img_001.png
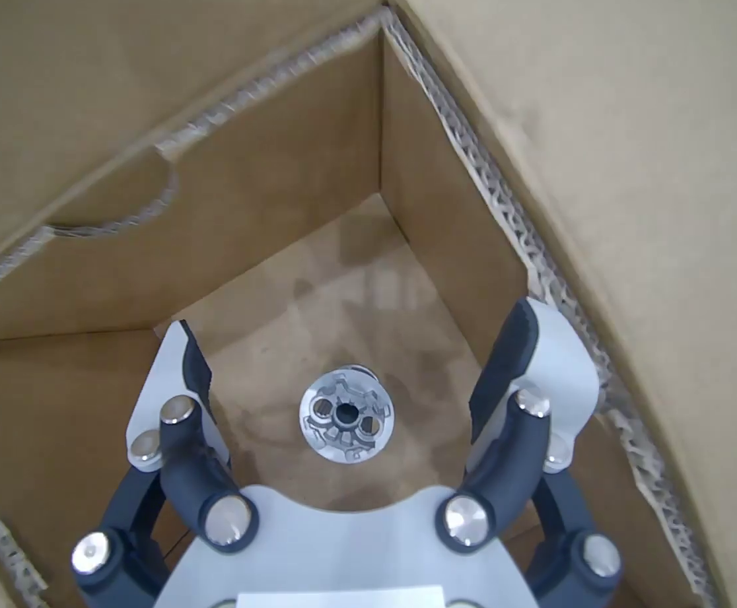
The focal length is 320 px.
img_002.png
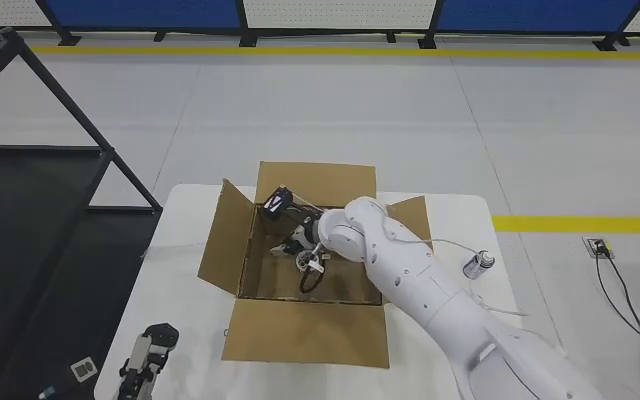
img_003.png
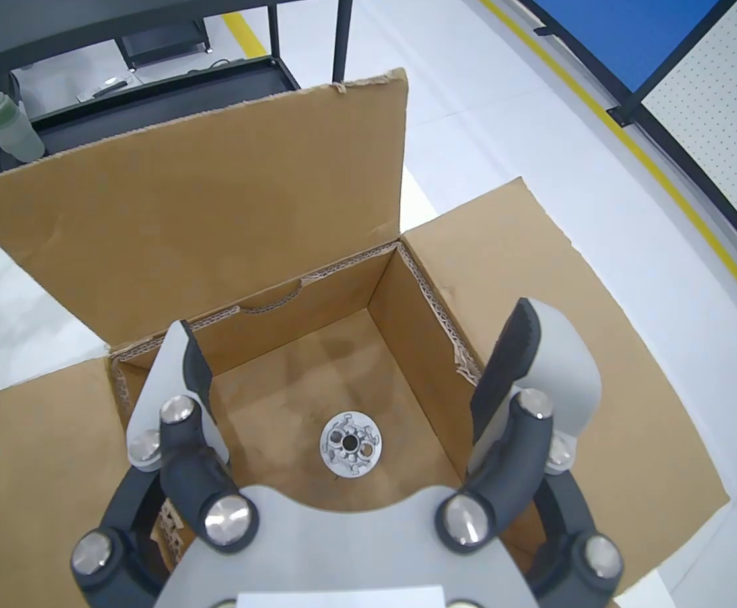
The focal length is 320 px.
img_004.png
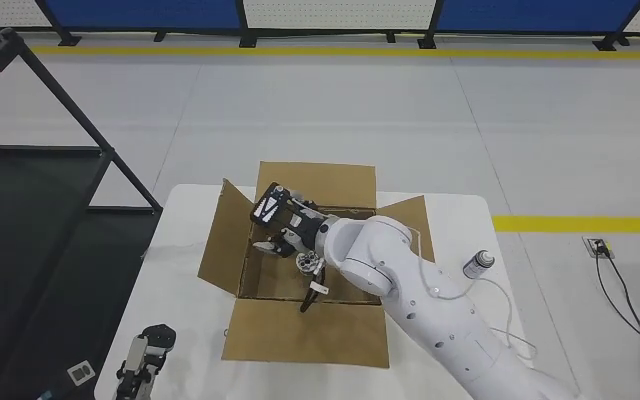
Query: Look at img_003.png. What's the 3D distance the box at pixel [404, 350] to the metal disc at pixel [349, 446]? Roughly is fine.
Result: Close to 11 centimetres.
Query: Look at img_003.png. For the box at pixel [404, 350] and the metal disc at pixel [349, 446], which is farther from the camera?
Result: I'd go with the box.
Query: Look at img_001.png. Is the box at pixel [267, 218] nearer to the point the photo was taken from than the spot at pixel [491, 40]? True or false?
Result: False
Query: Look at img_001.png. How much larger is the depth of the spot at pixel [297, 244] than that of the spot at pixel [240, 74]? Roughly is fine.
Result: Looks like 16 centimetres.
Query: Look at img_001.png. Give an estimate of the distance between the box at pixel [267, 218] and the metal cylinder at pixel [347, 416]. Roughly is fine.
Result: Roughly 13 centimetres.
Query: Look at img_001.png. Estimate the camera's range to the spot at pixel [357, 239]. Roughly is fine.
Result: It's about 25 centimetres away.
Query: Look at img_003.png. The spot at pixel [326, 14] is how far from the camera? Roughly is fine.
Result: Estimated at 156 centimetres.
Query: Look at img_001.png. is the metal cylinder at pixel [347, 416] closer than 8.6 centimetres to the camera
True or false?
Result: False
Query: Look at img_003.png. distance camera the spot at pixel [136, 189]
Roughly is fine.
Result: About 15 centimetres.
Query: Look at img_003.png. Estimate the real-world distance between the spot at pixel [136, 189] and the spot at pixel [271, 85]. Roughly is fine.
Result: I'd say 89 centimetres.
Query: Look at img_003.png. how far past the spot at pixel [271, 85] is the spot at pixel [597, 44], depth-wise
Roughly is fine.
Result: Close to 83 centimetres.
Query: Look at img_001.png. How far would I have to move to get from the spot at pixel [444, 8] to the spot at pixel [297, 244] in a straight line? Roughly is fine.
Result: Approximately 19 centimetres.
